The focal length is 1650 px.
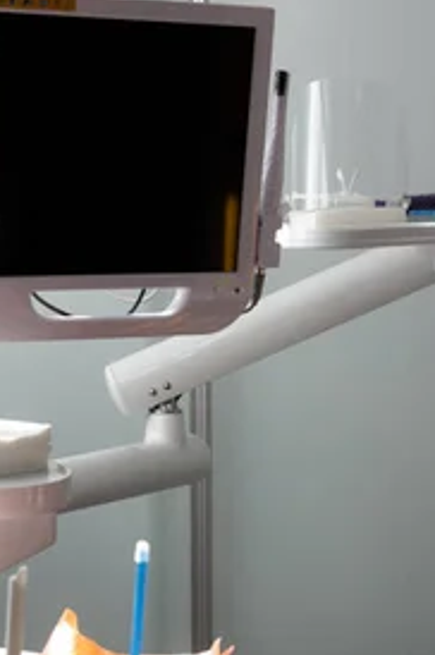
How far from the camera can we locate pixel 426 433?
284 cm

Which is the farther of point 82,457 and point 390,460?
point 390,460

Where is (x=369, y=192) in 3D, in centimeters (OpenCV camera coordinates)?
(21, -19, 231)

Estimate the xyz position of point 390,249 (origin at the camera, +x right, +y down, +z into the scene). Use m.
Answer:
(0.21, -0.09, 2.02)

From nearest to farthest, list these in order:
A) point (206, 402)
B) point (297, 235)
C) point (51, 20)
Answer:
point (51, 20)
point (297, 235)
point (206, 402)

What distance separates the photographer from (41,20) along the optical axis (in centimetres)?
146

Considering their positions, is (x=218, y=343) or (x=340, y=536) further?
(x=340, y=536)

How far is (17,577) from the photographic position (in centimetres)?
95

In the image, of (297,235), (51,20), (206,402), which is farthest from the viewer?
(206,402)

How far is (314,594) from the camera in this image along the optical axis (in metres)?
2.87

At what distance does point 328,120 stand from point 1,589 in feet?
3.41

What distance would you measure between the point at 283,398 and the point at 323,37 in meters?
0.61

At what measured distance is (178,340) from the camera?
6.71ft

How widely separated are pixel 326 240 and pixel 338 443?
3.29ft

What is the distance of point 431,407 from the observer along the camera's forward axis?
9.30 feet

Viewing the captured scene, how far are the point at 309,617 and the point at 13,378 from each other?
0.66m

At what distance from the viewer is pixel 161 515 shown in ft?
9.37

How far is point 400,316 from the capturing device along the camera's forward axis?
2833mm

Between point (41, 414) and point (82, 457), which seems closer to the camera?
point (82, 457)

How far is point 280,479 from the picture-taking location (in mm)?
2849

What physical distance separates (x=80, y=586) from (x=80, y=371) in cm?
38

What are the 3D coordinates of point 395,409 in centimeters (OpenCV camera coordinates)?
(30, 14, 284)

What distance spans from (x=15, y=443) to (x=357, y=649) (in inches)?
54.0
